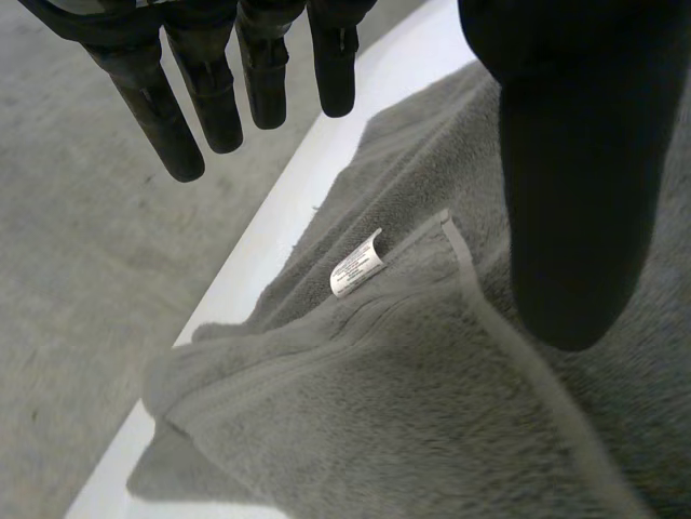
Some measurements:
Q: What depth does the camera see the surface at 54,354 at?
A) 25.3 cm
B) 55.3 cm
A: B
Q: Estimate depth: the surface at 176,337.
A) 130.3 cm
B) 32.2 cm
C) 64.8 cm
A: C
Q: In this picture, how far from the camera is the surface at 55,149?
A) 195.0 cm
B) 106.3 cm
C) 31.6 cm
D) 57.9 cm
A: D
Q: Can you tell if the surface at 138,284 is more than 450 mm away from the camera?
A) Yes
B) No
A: A
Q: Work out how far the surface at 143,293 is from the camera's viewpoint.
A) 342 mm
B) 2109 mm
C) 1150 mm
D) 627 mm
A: D
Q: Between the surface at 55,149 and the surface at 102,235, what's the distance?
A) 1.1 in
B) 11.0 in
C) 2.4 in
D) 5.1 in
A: D
